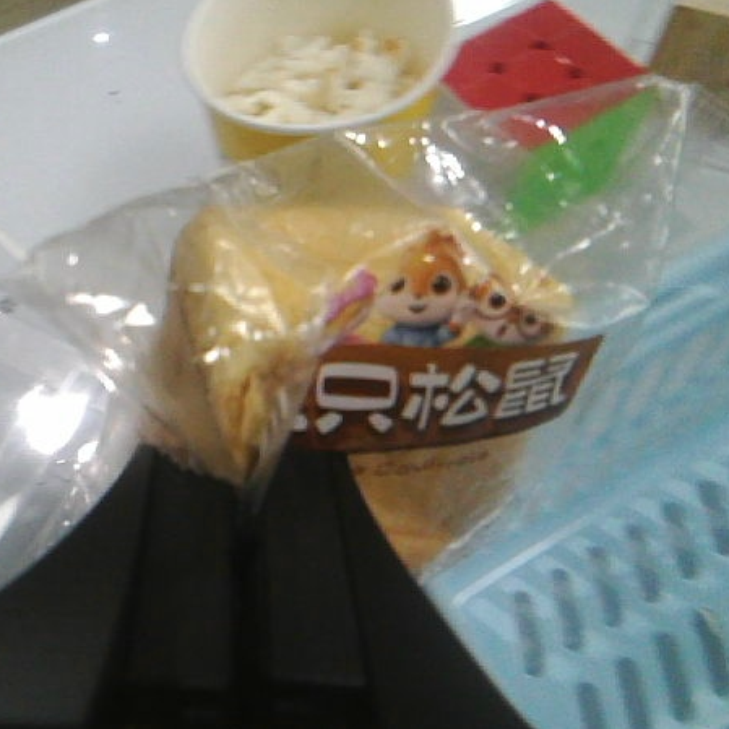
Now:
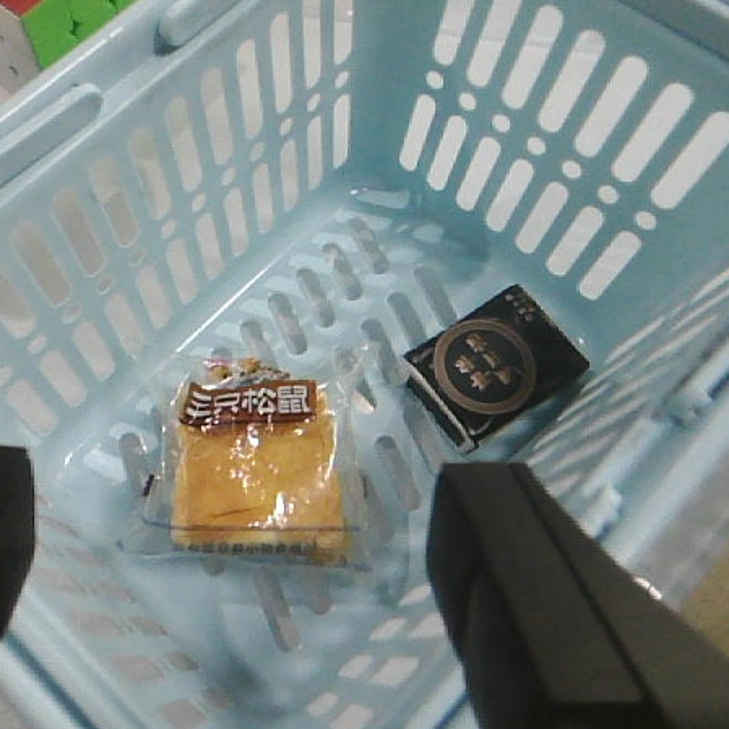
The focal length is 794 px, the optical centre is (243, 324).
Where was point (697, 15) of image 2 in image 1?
out of view
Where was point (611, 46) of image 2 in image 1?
out of view
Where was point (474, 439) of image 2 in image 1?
out of view
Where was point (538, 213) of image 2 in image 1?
out of view
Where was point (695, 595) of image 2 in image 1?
out of view
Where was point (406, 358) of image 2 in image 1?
out of view
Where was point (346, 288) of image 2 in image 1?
out of view
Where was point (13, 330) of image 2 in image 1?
hidden
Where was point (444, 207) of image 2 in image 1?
out of view
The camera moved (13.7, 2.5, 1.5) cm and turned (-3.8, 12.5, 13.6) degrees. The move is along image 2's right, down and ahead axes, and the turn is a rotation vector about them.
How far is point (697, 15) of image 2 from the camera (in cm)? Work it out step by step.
Same point in image 1: out of view, so can't triangulate
Depth ≈ 27.3 cm
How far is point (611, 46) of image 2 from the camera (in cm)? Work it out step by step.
Same point in image 1: out of view, so can't triangulate
Depth ≈ 30.2 cm
